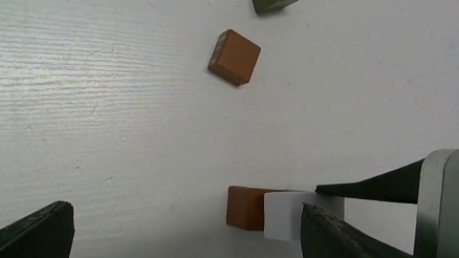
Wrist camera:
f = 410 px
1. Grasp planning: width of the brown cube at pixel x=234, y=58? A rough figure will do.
3cm
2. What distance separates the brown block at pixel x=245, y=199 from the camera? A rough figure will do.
29cm
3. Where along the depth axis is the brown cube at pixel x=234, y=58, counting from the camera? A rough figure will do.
30cm
